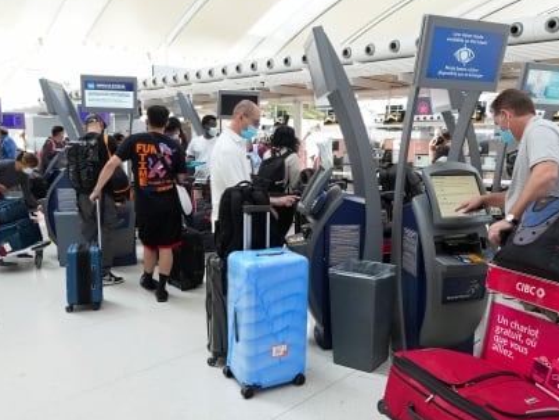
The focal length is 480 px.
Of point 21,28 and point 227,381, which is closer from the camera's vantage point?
point 227,381

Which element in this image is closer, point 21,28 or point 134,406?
point 134,406

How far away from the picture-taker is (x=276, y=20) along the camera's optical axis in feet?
64.3

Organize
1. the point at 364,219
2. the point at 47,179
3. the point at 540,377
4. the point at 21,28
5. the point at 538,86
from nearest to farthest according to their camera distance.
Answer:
the point at 540,377
the point at 364,219
the point at 538,86
the point at 47,179
the point at 21,28

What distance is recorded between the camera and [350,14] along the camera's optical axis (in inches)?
757

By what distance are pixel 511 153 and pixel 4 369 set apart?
6.11 metres

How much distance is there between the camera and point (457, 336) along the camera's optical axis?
8.88ft

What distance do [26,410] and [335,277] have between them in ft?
5.52

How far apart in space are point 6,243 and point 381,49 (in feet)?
19.9

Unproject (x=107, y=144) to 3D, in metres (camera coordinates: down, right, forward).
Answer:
(-0.61, -1.61, 4.65)

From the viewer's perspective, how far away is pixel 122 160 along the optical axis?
4.07 metres

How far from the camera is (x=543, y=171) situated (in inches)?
91.6

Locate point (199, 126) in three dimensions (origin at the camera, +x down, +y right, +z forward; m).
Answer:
(-1.38, -1.30, 8.10)

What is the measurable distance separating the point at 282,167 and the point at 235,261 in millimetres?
1900

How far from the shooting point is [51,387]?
8.49 ft

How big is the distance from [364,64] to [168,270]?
18.7ft

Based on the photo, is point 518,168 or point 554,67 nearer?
point 518,168

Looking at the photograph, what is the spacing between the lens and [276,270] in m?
2.42

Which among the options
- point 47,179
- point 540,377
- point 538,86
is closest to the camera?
point 540,377

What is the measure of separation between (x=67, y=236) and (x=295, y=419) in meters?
3.84

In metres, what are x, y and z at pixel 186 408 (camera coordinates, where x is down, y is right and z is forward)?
(0.97, -0.45, 2.35)

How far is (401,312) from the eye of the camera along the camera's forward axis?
9.18ft

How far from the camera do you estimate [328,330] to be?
308 centimetres
